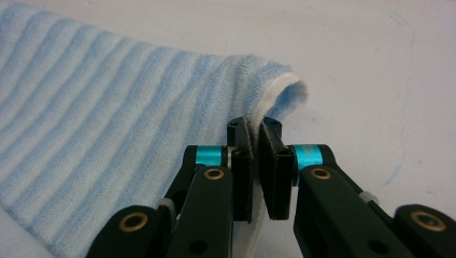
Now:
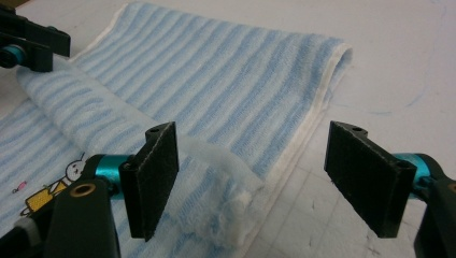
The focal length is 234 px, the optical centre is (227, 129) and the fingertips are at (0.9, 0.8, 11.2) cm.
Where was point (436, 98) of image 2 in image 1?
[418, 169]
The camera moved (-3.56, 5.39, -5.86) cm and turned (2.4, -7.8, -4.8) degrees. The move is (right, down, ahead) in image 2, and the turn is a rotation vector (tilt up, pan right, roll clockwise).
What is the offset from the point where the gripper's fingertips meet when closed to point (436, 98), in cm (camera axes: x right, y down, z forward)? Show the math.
In image 1: (418, 169)
Lens distortion: small
Corrected for the turn = (418, 169) rotated by (-2.4, 7.8, 4.8) degrees = (475, 205)
Shift in y = 205 - 98 = 107 px
Pixels from centre = 205 - 129 = 76 px
Depth = (focal length * move down - pixels from centre * move ahead) / shift = (234 * 5.39 - 76 * (-5.86)) / 107 = (1261.26 - (-445.36)) / 107 = 1706.62 / 107 = 15.9 cm
Right of the camera = (x - centre x) * depth / focal length = (436 - 227) * 15.9 / 234 = 14.2 cm
Down from the camera = (y - centre y) * depth / focal length = (98 - 129) * 15.9 / 234 = -2.1 cm
From the fingertips = (right, down, depth) - fingertips = (14.2, -2.1, 15.9) - (0.9, 0.8, 11.2) = (13.3, -2.9, 4.7) cm
Would closing now pinch that exact spot? no
